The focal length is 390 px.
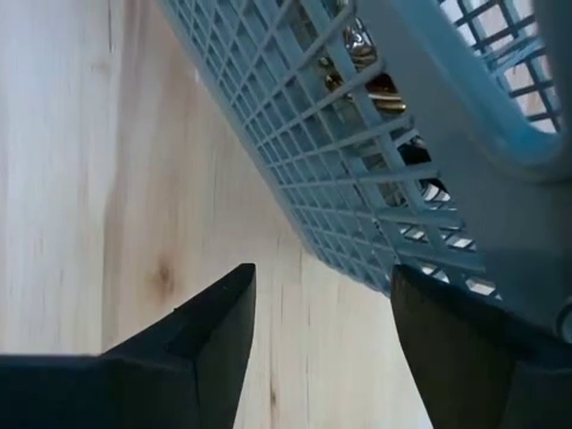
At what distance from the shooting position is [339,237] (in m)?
0.164

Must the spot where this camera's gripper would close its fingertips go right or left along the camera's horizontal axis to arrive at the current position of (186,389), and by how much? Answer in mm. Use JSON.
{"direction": "left", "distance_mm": 22}

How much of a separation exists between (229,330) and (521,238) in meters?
0.056

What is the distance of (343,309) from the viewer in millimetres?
233

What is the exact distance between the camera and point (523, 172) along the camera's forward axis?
6.1 cm

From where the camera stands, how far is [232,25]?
135mm

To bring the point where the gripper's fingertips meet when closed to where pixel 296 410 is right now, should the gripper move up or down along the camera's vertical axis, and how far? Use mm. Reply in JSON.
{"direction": "down", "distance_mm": 96}

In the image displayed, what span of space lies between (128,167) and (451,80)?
16.9 cm

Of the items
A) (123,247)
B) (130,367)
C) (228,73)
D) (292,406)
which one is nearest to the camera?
(130,367)

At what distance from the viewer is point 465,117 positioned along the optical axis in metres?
0.067

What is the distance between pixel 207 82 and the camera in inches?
7.80

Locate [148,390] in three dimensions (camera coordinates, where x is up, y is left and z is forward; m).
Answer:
(-0.018, 0.014, 0.040)

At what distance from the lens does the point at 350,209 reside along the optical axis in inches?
5.48

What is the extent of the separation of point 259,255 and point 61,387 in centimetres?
18.2

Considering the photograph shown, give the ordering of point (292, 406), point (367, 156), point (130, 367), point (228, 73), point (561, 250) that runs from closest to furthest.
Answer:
point (130, 367)
point (561, 250)
point (367, 156)
point (228, 73)
point (292, 406)

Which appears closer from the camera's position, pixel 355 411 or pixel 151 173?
pixel 151 173

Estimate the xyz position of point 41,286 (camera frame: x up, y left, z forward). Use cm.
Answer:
(-3.6, 12.1, 18.7)

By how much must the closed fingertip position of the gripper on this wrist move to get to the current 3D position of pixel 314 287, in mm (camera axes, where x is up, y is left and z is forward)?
(-23, -8, 117)

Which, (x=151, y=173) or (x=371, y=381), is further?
(x=371, y=381)

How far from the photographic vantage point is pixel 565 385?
0.045 metres

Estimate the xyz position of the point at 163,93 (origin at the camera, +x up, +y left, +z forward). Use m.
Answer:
(0.062, 0.063, 0.198)

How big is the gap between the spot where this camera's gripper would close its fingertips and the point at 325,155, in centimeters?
4.8

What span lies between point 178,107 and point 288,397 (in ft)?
0.576

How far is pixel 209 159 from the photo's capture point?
0.206 m

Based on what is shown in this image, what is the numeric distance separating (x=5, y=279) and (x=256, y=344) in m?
0.132

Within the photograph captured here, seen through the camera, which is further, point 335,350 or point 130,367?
point 335,350

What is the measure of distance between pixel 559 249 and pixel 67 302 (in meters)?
0.204
